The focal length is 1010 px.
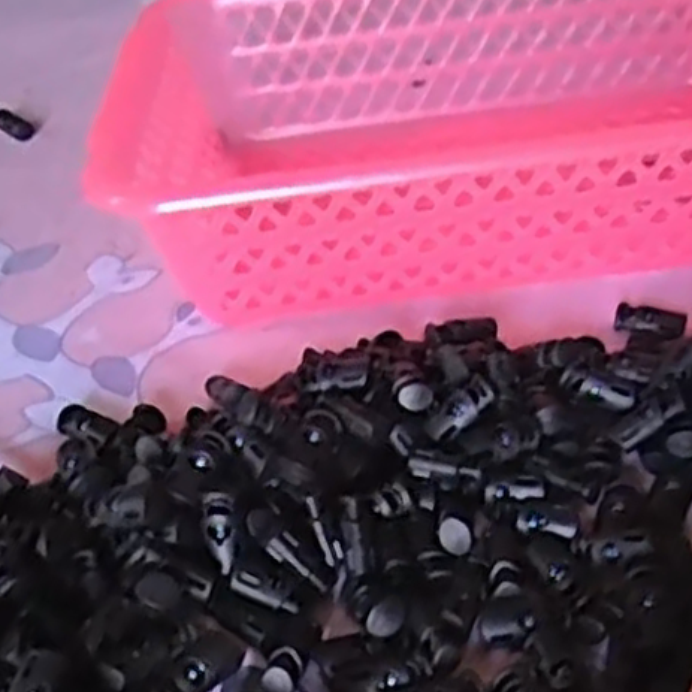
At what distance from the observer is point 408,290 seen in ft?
1.365

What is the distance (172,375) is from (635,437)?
0.594 ft

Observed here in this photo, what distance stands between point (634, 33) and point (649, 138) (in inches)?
7.28

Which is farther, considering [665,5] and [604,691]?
[665,5]

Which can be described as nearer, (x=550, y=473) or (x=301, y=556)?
(x=301, y=556)

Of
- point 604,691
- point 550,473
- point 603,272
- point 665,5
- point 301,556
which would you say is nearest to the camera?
point 604,691

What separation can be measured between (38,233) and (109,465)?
0.674ft

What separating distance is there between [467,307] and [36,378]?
0.176m

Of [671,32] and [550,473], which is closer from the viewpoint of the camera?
[550,473]

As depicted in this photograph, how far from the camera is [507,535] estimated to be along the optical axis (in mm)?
317

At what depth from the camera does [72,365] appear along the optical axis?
16.42 inches

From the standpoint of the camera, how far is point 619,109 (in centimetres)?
52.5

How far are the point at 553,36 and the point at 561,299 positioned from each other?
165 millimetres

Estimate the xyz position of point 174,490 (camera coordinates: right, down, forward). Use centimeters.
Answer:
(-5.3, 4.6, 31.3)

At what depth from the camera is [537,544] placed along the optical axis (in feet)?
1.035

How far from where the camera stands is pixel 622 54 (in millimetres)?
527

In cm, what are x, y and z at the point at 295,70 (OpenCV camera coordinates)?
(-2.5, -13.5, 53.3)

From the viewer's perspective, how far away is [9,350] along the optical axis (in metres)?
0.429

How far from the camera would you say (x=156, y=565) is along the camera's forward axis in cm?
30.0

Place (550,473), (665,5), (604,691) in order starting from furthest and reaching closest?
(665,5) → (550,473) → (604,691)

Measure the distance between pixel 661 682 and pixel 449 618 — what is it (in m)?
0.063

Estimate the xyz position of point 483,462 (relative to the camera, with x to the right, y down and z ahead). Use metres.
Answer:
(0.046, 0.039, 0.331)

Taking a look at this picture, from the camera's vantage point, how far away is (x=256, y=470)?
326 mm
